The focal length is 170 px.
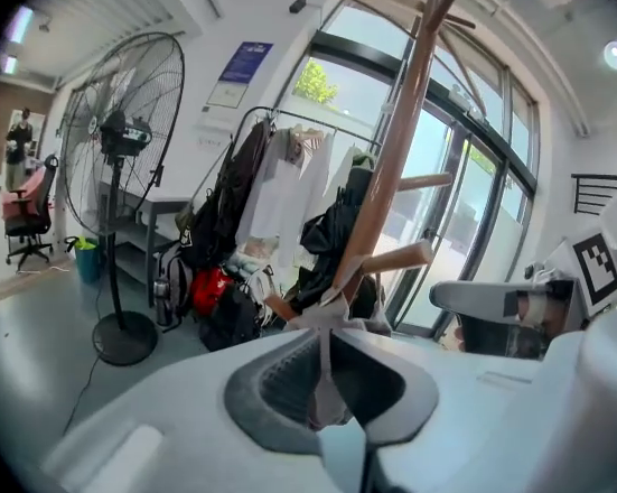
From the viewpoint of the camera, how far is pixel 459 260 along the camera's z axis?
4.690ft

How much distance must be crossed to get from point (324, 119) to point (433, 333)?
269.5 cm

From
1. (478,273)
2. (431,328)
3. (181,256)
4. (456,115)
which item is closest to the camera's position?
(181,256)

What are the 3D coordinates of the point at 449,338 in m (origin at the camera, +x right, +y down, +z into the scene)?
(1.721, 1.153, 1.508)

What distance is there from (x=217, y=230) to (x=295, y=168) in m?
0.597

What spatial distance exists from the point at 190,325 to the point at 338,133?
1638 mm

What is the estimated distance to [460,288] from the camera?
110 millimetres

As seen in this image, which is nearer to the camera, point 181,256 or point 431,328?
point 181,256

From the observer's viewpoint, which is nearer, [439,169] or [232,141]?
[232,141]

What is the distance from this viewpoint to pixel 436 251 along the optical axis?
4.482 ft

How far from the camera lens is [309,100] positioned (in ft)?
3.966

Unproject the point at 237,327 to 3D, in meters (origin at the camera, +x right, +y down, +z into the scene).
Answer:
(-0.392, 0.441, 0.845)

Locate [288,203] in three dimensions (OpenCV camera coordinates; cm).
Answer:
(-10.5, -22.2, 85.4)

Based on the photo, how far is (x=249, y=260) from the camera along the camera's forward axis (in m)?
1.693

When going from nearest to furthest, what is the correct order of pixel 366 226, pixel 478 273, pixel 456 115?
pixel 366 226, pixel 456 115, pixel 478 273

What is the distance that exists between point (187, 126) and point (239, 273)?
1.218 meters

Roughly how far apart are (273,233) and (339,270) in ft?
3.195

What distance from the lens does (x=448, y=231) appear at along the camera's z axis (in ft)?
4.458

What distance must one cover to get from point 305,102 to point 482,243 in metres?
2.321

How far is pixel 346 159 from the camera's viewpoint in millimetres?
810

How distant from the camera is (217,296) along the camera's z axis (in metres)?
1.021

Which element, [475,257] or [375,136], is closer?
[375,136]

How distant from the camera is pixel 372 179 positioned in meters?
0.169
